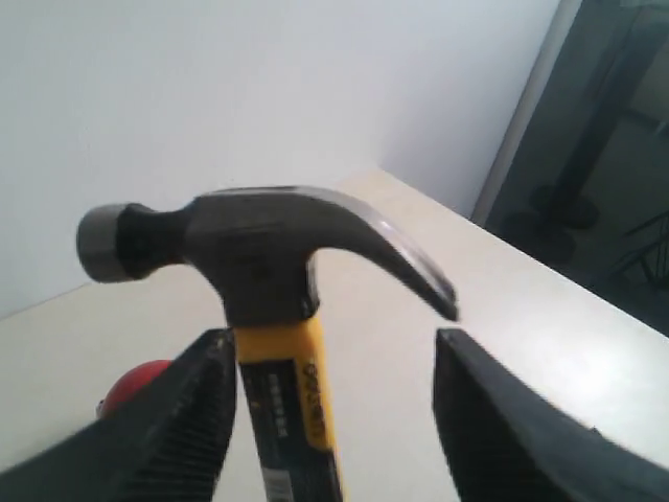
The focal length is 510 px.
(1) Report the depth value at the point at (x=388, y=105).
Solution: 0.813m.
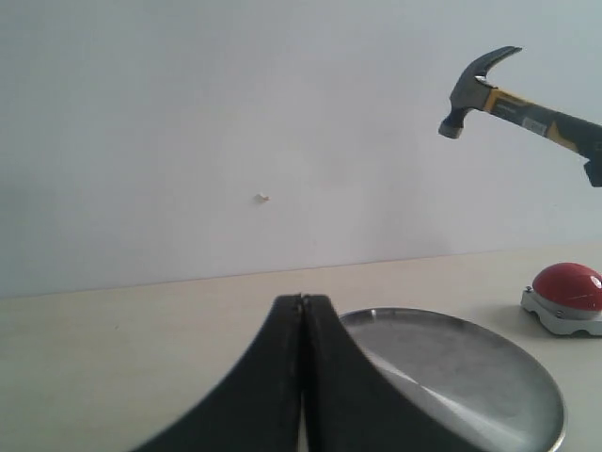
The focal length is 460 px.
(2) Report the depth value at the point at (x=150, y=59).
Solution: 0.587m.
